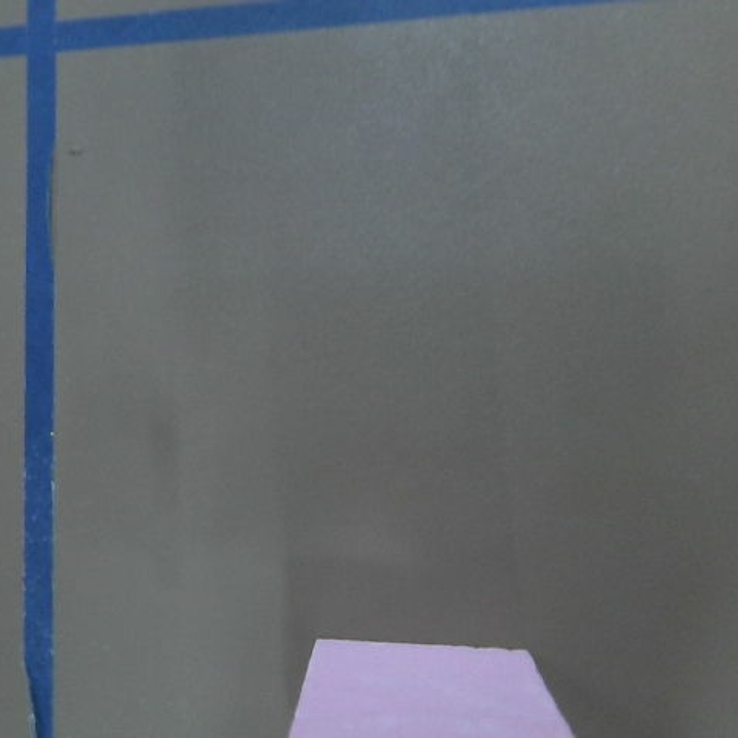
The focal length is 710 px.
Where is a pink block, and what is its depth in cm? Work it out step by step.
Pixel: (368, 691)
Edge pixels: (303, 688), (546, 688)
Apparent span = 546 - 303 = 243 px
Physical span ≈ 6.2 cm
Depth = focal length × physical span / apparent span = 710 × 6.2 / 243 = 18.1 cm
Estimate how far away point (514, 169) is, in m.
0.205
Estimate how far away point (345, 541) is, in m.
0.210
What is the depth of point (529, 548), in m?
0.203
